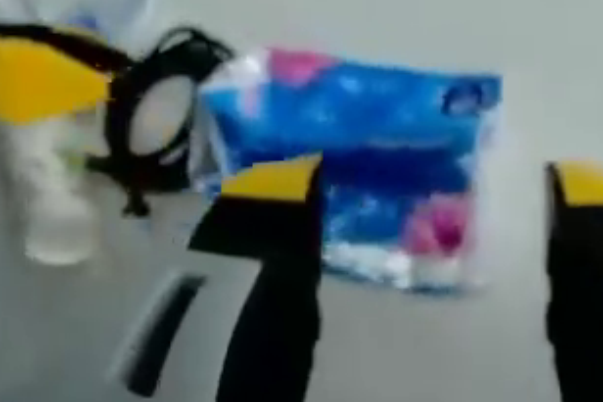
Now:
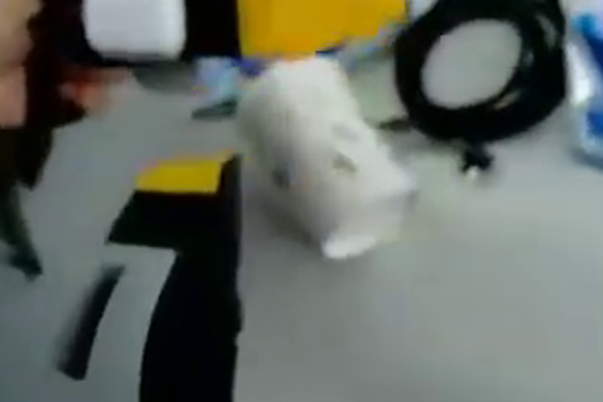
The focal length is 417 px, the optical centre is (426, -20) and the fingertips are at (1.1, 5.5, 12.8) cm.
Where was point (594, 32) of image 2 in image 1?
[228, 109]
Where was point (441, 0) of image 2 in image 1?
[151, 56]
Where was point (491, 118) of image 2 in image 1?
[159, 169]
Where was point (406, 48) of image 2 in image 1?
[120, 94]
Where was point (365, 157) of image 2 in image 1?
[50, 188]
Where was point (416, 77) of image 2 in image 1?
[120, 123]
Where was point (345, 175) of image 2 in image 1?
[32, 200]
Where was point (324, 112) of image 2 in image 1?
[28, 145]
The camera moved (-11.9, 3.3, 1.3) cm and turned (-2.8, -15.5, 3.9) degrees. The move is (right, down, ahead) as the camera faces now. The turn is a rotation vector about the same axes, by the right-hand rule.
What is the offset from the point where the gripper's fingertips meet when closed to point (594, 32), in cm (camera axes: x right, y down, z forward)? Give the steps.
Same point in image 1: (228, 109)
Lens distortion: too large to triangulate
Depth ≈ 17.7 cm
Right of the camera ≈ 7.6 cm
Down from the camera ≈ 2.3 cm
From the fingertips = (right, down, depth) - fingertips = (7.6, 2.3, 17.7) - (1.1, 5.5, 12.8) = (6.5, -3.2, 4.9) cm
Would the fingertips close on that exact spot? no
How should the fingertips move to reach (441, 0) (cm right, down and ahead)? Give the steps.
Same point in image 1: (151, 56)
Lens distortion: too large to triangulate
Depth ≈ 26.5 cm
Right of the camera = (x - centre x) · depth / focal length = (441 - 426) · 26.5 / 417 = 1.0 cm
Down from the camera = (y - centre y) · depth / focal length = (0 - (-20)) · 26.5 / 417 = 1.3 cm
From the fingertips = (right, down, depth) - fingertips = (1.0, 1.3, 26.5) - (1.1, 5.5, 12.8) = (-0.1, -4.2, 13.7) cm
Would the fingertips close on that exact spot? no
